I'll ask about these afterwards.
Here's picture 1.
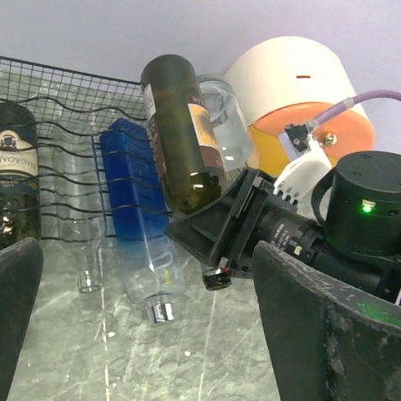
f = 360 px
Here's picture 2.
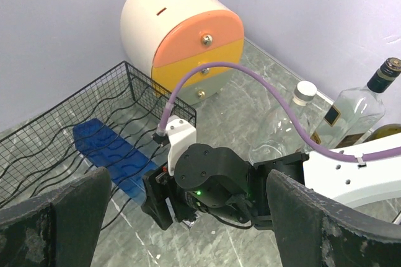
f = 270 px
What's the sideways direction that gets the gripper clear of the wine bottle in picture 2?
left
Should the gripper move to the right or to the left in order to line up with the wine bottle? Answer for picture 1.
left
